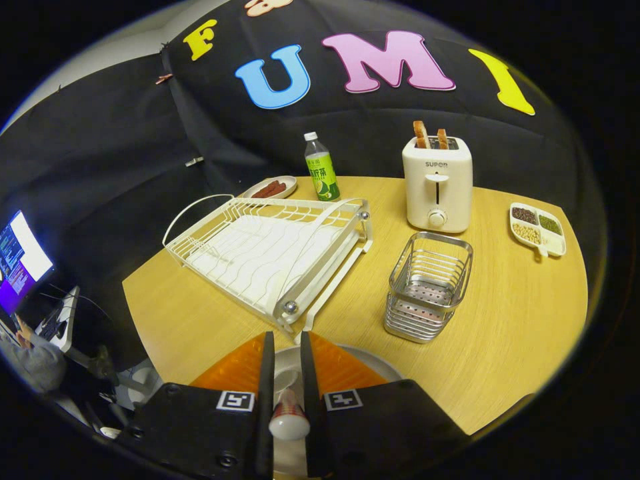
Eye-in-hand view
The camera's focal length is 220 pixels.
Assess if the point at [409, 221] is at a larger distance from the camera than the point at [169, 191]. Answer yes or no.

No

Assess if the point at [290, 249] is at a larger distance from the camera than the point at [349, 286]. Answer yes or no.

Yes

Assess if the point at [377, 333] is at a larger distance from the camera than the point at [385, 117]. Answer yes or no.

No

What depth does the camera see the point at [301, 286] at?

24.2 centimeters

Please determine how far apart the point at [301, 286] and the point at [377, 333] are.

11.7 centimeters

Checking: how far is the point at [385, 117] from the point at [349, 286]?

58.2 centimeters

Say how far the point at [290, 249] is from the point at [169, 191].

92.5 centimeters

